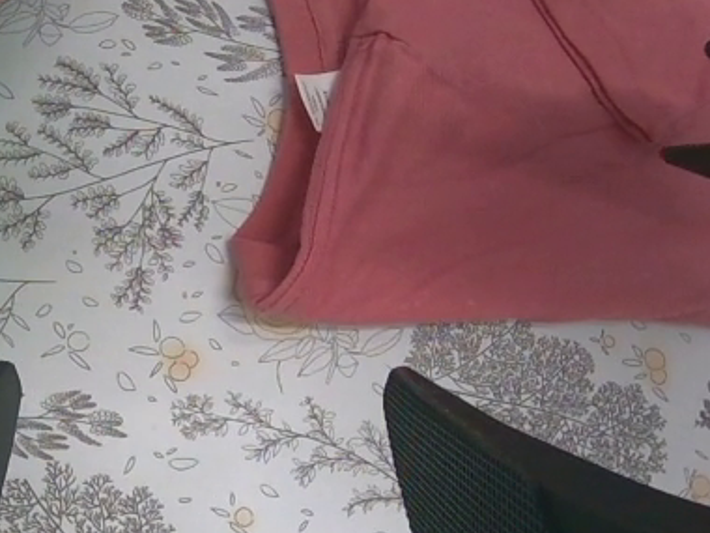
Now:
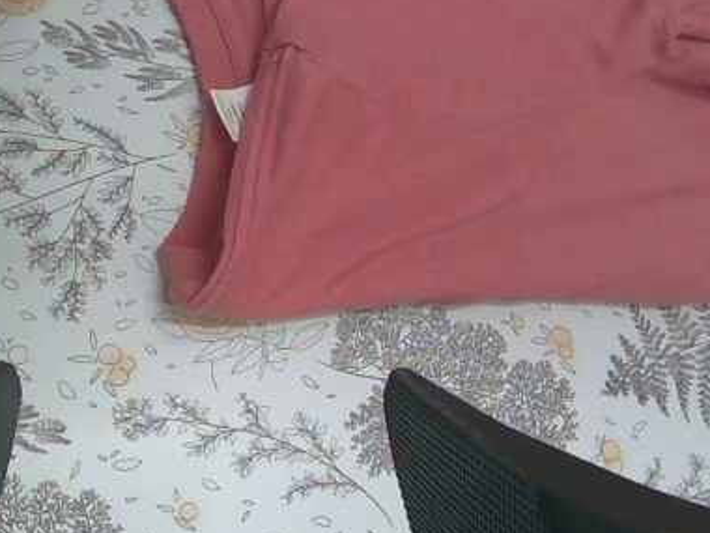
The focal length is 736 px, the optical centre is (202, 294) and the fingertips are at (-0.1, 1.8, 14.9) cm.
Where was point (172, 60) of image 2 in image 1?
[256, 40]
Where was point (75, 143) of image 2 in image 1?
[150, 122]
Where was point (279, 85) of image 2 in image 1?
[368, 75]
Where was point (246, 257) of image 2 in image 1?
[323, 256]
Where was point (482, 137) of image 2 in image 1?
[581, 142]
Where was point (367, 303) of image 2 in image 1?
[447, 312]
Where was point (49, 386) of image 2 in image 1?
[108, 376]
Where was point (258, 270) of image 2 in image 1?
[335, 270]
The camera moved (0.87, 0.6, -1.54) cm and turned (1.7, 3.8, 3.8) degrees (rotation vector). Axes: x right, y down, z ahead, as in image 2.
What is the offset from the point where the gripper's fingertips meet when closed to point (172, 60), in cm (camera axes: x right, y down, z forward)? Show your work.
Match in image 1: (256, 40)
Lens distortion: small
With the camera's turn undone = (256, 40) rotated by (-1.7, -3.8, -3.8) degrees = (191, 63)
Shift in x = 191 - 172 = 19 px
Pixels from centre = 191 - 202 = -11 px
Depth = (focal length * move right - pixels from centre * move ahead) / shift = (736 * 0.87 - (-11) * (-1.54)) / 19 = (640.32 - 16.94) / 19 = 623.38 / 19 = 32.8 cm
Right of the camera = (x - centre x) * depth / focal length = (172 - 202) * 32.8 / 736 = -1.3 cm
Down from the camera = (y - centre y) * depth / focal length = (60 - 294) * 32.8 / 736 = -10.4 cm
Offset = (right, down, depth) - fingertips = (-1.3, -10.4, 32.8) - (-0.1, 1.8, 14.9) = (-1.2, -12.2, 17.9) cm
Between the fingers? no
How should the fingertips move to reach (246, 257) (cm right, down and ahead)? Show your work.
Match in image 1: (323, 256)
Lens distortion: small
With the camera's turn undone = (323, 256) rotated by (-1.7, -3.8, -3.8) degrees = (271, 272)
Shift in x = 271 - 246 = 25 px
Pixels from centre = 271 - 202 = 69 px
Depth = (focal length * move right - pixels from centre * move ahead) / shift = (736 * 0.87 - 69 * (-1.54)) / 25 = (640.32 - (-106.26)) / 25 = 746.58 / 25 = 29.9 cm
Right of the camera = (x - centre x) * depth / focal length = (246 - 202) * 29.9 / 736 = 1.8 cm
Down from the camera = (y - centre y) * depth / focal length = (257 - 294) * 29.9 / 736 = -1.5 cm
Offset = (right, down, depth) - fingertips = (1.8, -1.5, 29.9) - (-0.1, 1.8, 14.9) = (1.9, -3.3, 15.0) cm
Between the fingers? no
